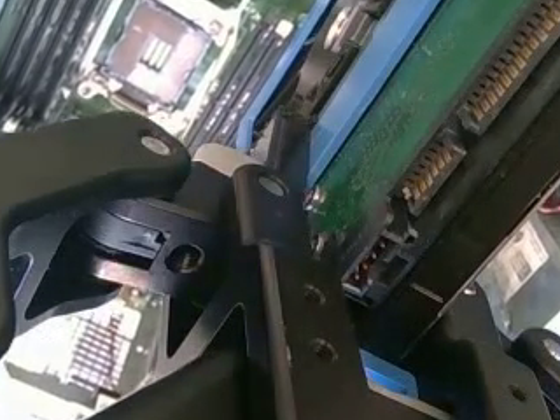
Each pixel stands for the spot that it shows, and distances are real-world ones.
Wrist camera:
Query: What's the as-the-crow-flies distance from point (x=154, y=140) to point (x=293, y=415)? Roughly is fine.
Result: I get 5 centimeters.
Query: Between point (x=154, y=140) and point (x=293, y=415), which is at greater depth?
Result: Point (x=154, y=140), it's more distant.
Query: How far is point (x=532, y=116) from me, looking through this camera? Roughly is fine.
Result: Depth: 10 centimeters.
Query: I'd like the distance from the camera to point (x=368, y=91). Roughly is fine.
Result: Roughly 13 centimeters.
